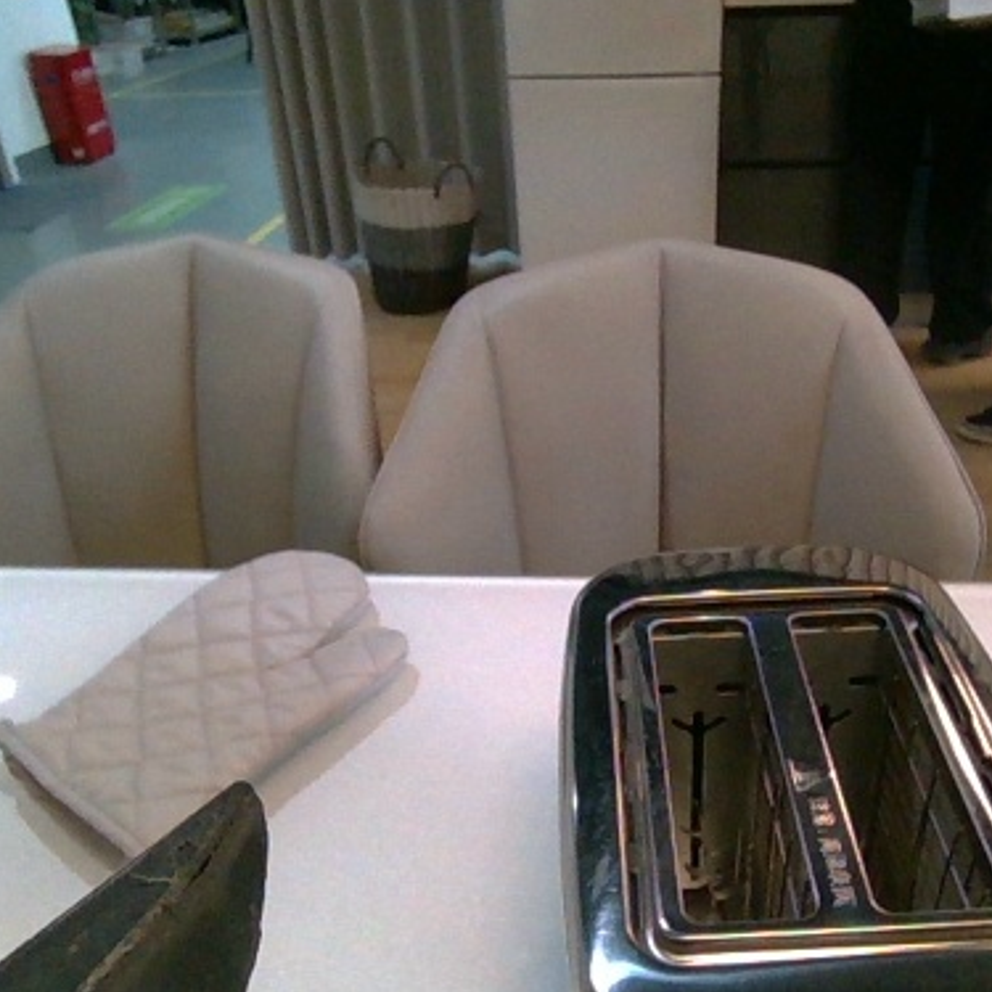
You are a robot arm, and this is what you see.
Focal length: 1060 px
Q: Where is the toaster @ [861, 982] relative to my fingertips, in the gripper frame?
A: Right: 5.5 centimeters / down: 15.1 centimeters / forward: 10.6 centimeters
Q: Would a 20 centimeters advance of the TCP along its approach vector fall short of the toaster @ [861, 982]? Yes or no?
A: No
